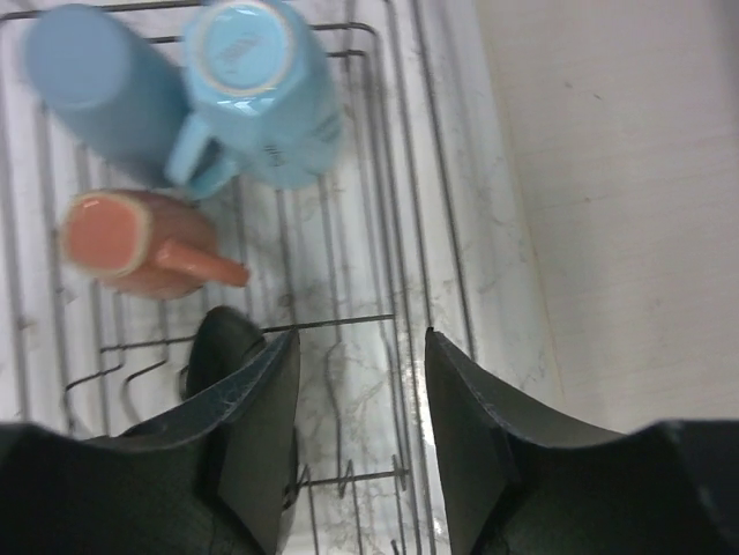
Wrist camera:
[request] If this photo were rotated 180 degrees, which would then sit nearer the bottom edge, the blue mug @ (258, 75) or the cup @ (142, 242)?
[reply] the blue mug
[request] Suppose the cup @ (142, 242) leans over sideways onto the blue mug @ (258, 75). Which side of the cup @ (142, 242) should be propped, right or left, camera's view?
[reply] right
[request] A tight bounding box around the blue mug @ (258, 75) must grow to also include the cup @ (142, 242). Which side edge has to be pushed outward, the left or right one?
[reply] left
